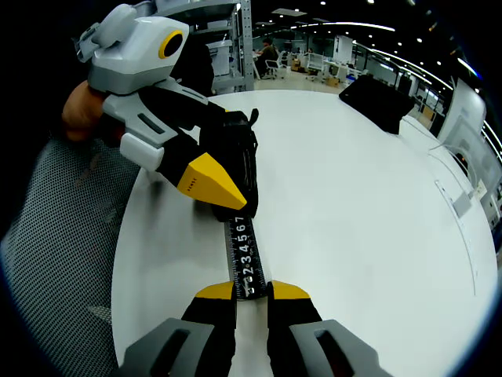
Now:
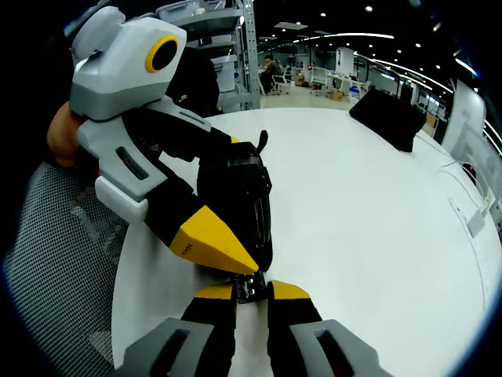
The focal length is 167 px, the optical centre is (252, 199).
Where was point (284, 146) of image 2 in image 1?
[273, 122]
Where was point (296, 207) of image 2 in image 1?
[282, 170]
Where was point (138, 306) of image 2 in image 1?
[138, 261]
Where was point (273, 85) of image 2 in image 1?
[268, 69]
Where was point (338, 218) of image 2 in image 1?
[319, 180]
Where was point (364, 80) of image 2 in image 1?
[361, 68]
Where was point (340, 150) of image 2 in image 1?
[326, 127]
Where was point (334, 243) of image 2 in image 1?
[315, 199]
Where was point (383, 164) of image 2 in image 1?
[367, 141]
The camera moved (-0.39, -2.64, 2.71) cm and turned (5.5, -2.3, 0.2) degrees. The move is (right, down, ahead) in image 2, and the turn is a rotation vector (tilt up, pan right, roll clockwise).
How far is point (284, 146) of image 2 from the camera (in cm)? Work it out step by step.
Same point in image 1: (273, 122)
Lens distortion: too large to triangulate
Estimated depth: about 28.4 cm
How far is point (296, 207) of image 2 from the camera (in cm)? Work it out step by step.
Same point in image 1: (282, 170)
Lens distortion: small
Without the rotation = (282, 170) rotated by (-5.5, 2.3, -0.2) degrees = (289, 186)
Parallax in y = 186 - 207 = -21 px
Pixels from centre = 186 - 199 = -13 px
Depth = (focal length * move down - pixels from centre * move ahead) / parallax = (167 * (-2.64) - (-13) * 2.71) / (-21) = (-440.88 - (-35.23)) / (-21) = -405.65 / (-21) = 19.3 cm
